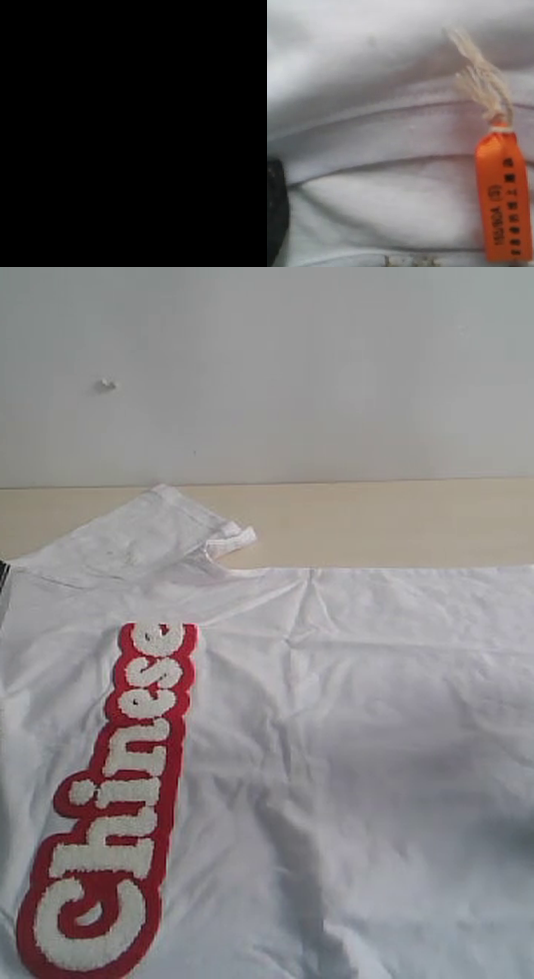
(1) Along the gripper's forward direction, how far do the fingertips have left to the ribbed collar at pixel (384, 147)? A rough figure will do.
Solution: 6 millimetres
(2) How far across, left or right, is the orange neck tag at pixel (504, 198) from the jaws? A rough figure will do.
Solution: right 17 millimetres
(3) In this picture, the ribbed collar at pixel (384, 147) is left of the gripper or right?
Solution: left
